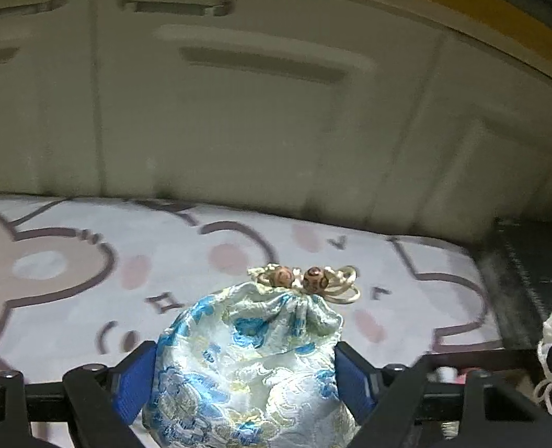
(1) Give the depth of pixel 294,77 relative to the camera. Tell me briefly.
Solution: Roughly 38.3 cm from the viewpoint.
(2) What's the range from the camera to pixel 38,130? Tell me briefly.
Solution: It's about 43.0 cm away.
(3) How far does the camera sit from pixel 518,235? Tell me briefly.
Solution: It's about 47.8 cm away.
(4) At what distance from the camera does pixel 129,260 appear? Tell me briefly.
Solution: It's 41.5 cm away.
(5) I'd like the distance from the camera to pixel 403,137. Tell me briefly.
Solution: Roughly 42.0 cm.
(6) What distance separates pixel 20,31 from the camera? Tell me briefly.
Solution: I'd estimate 33.3 cm.
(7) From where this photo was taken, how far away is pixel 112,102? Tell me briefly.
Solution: About 40.9 cm from the camera.
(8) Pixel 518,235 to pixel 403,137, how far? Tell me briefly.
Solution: ~23.4 cm
